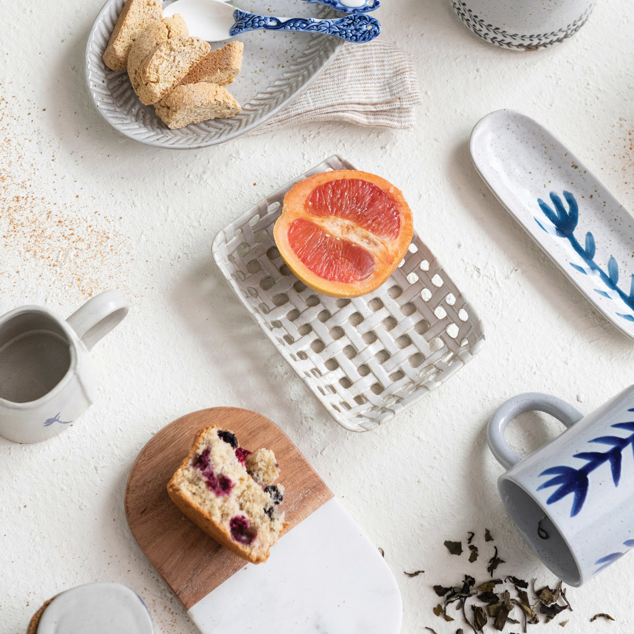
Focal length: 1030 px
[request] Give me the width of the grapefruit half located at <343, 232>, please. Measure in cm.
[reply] Around 9.9 cm.
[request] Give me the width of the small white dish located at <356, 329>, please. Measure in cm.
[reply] Around 14.1 cm.
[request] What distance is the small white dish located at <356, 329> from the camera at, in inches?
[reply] Around 30.3 in.
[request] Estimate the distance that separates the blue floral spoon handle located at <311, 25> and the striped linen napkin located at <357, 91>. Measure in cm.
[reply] Around 6.5 cm.
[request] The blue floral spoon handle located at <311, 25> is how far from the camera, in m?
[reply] Around 0.773 m.
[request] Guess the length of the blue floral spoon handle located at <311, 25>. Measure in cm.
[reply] Around 11.0 cm.
